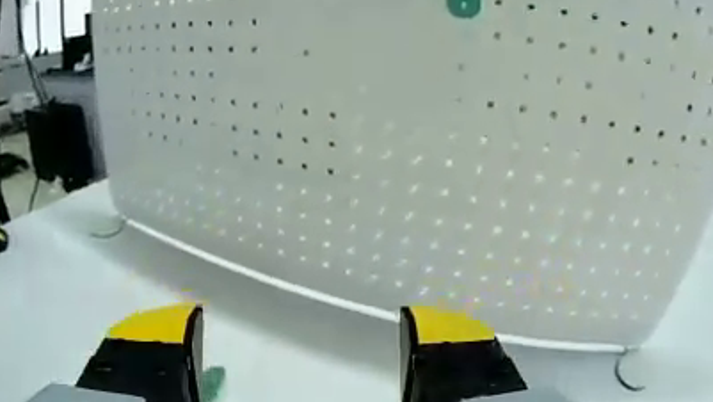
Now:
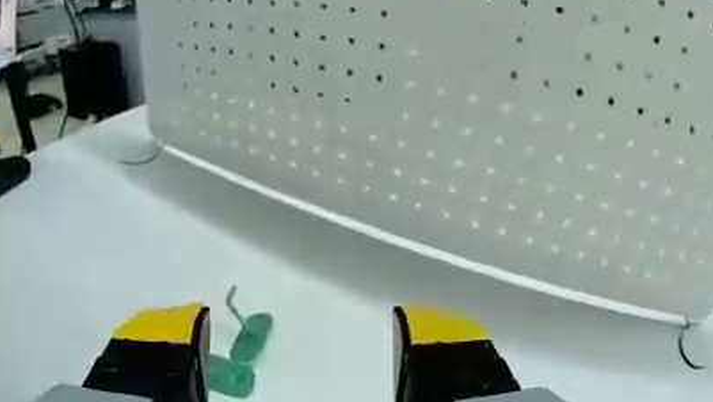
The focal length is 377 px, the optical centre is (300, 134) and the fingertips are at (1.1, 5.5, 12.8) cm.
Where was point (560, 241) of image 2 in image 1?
[511, 275]
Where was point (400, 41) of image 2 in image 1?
[349, 109]
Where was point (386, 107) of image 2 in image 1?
[334, 172]
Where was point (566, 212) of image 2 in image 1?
[514, 250]
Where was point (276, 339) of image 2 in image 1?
[231, 391]
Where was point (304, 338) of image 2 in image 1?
[262, 393]
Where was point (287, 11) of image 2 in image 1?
[236, 91]
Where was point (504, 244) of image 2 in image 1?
[460, 284]
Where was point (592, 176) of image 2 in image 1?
[535, 215]
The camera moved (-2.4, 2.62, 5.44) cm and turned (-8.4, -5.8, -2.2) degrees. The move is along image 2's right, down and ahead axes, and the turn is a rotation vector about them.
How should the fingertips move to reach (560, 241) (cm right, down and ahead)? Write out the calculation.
Same point in image 1: (511, 275)
Lens distortion: too large to triangulate
Depth ≈ 24.4 cm
Right of the camera ≈ 21.2 cm
Down from the camera ≈ 8.7 cm
Offset = (right, down, depth) - fingertips = (21.2, 8.7, 24.4) - (1.1, 5.5, 12.8) = (20.1, 3.2, 11.6) cm
Between the fingers? no
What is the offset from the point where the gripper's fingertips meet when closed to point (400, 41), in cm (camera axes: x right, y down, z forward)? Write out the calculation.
Same point in image 1: (349, 109)
Lens distortion: too large to triangulate
Depth ≈ 26.7 cm
Right of the camera ≈ 7.4 cm
Down from the camera ≈ -6.9 cm
Offset = (right, down, depth) - fingertips = (7.4, -6.9, 26.7) - (1.1, 5.5, 12.8) = (6.3, -12.4, 13.9) cm
Between the fingers? no
